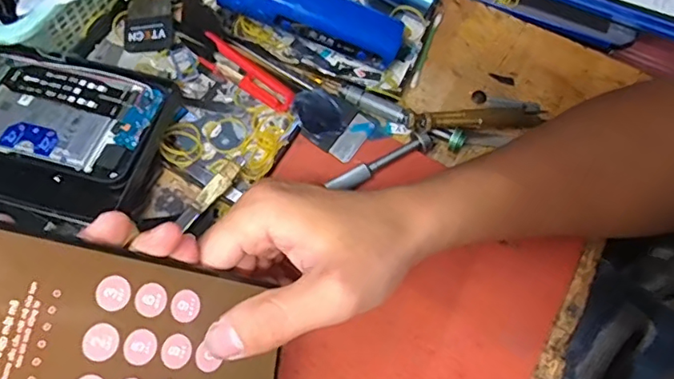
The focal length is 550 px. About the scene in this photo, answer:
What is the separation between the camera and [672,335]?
1.615ft

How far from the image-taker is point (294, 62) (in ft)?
1.33

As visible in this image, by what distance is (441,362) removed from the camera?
33.5 cm

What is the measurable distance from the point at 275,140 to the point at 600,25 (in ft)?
0.91

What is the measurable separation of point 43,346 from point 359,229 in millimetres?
139

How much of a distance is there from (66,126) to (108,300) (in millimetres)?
158

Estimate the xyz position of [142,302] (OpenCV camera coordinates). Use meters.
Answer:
(-0.083, 0.048, 0.242)

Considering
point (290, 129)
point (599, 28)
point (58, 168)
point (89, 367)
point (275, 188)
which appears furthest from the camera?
point (599, 28)

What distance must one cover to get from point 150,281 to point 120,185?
0.347 ft

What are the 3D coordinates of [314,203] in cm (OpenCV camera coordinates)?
(-1.1, 0.6, 27.2)

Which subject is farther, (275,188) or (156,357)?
(275,188)

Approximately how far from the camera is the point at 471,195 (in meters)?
0.29

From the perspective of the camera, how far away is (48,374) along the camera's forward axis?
0.21 metres

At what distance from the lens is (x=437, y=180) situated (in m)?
0.30

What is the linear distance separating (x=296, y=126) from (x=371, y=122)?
0.175 ft

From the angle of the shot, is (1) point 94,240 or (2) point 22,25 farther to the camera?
(2) point 22,25

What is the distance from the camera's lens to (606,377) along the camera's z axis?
484mm

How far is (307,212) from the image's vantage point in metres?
0.27

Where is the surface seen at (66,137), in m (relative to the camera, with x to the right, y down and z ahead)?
(-0.166, -0.033, 0.339)

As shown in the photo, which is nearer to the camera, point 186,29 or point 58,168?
point 58,168

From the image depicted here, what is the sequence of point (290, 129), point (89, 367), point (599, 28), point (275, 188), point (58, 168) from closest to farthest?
point (89, 367) < point (275, 188) < point (58, 168) < point (290, 129) < point (599, 28)

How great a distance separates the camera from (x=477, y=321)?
0.34m

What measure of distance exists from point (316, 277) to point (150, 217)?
0.557ft
